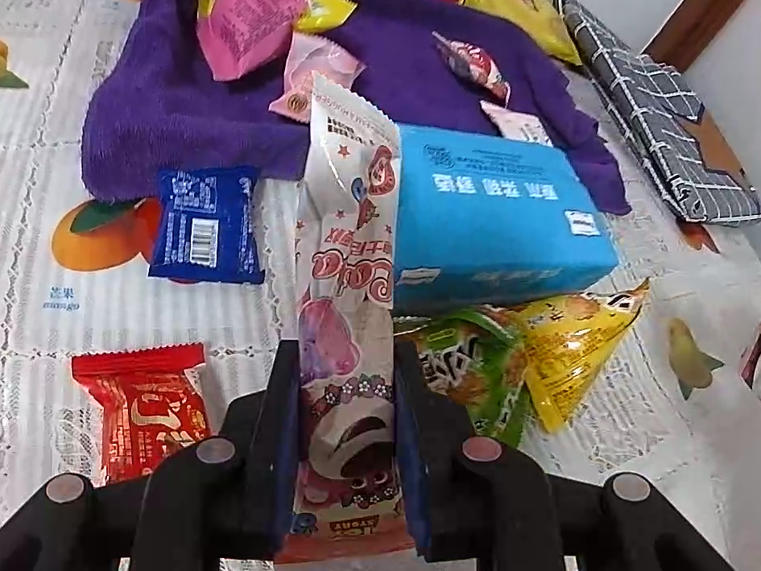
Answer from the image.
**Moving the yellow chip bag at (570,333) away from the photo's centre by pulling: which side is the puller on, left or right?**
right

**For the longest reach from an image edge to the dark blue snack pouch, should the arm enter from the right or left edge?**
right

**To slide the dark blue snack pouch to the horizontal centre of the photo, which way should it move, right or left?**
right

